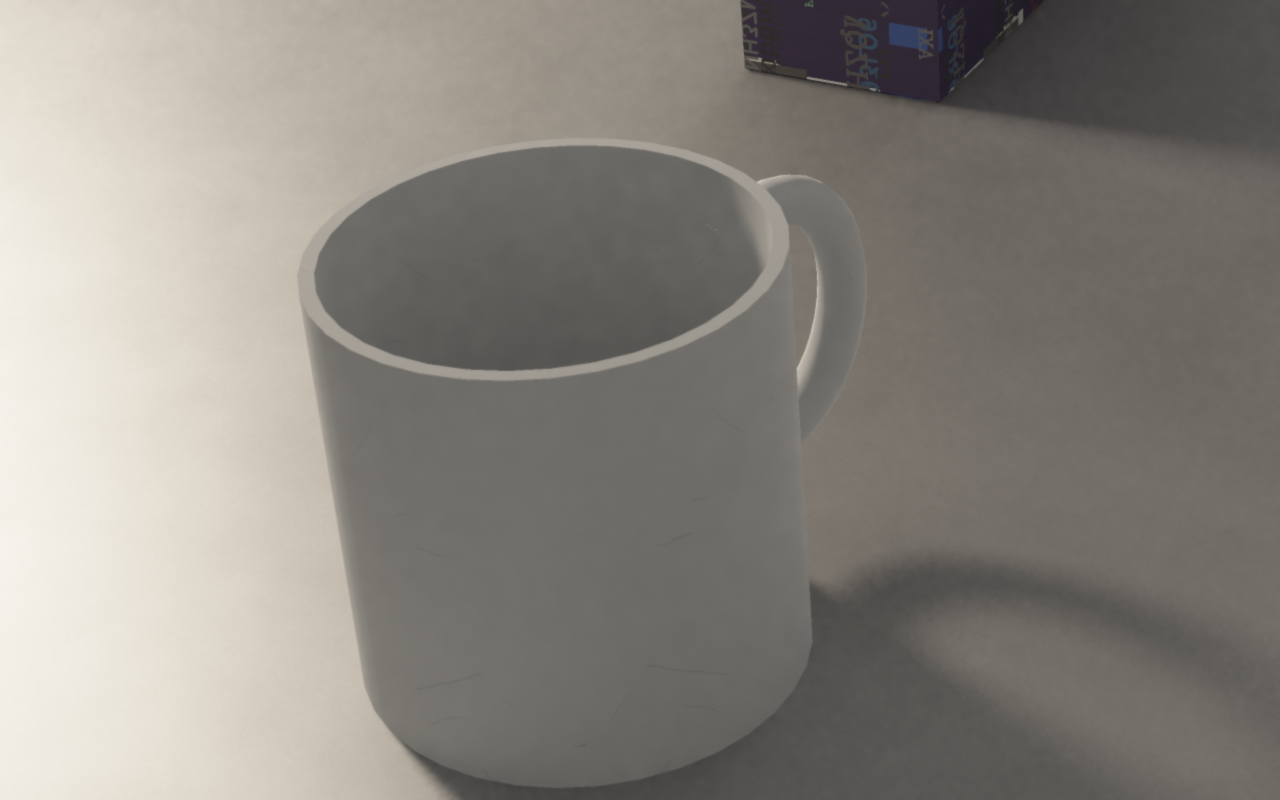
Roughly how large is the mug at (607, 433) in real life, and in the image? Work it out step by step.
True size ~ 12.1 cm
Edge pixels: (559, 139), (664, 772)
Size in the image = sqrt((664 - 559)**2 + (772 - 139)**2) = 642 px
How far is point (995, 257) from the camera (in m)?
0.649
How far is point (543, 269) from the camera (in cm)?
53.7
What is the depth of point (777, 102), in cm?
72.8
